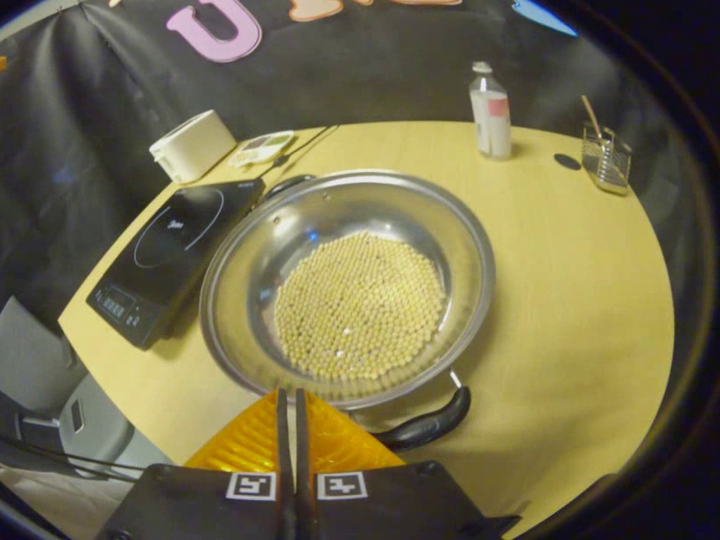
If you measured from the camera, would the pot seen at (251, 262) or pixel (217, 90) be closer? The pot seen at (251, 262).
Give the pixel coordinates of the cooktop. (176, 254)
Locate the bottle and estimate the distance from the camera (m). (491, 113), 0.347 metres
